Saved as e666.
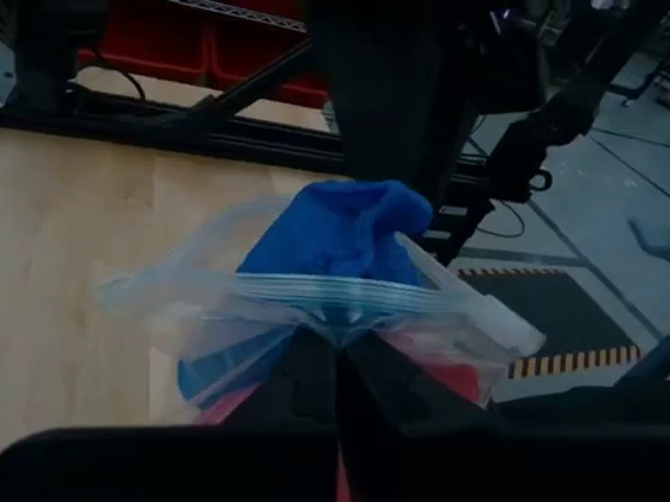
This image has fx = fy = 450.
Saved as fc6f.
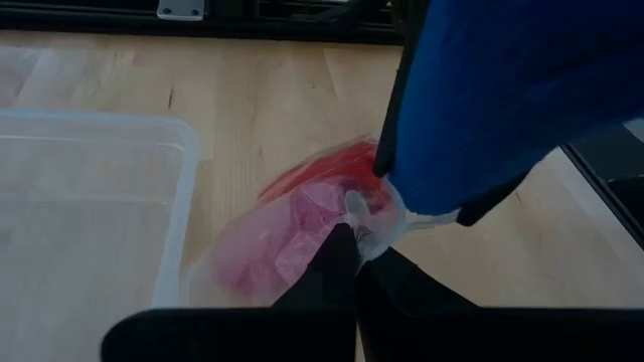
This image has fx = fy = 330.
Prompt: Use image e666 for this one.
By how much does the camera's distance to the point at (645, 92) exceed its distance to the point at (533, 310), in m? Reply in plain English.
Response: The point at (645, 92) is 3.64 m farther back.

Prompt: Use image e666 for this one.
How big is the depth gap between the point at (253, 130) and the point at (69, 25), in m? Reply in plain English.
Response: Roughly 0.16 m.

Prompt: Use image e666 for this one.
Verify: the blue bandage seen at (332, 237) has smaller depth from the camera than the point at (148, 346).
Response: Yes

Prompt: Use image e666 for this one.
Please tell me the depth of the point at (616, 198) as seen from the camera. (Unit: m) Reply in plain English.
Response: 3.44 m from the camera.

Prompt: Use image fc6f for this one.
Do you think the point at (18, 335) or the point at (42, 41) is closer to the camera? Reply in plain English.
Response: Closer: the point at (18, 335)

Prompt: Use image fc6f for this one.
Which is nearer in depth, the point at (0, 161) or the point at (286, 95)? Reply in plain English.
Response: The point at (0, 161), I think.

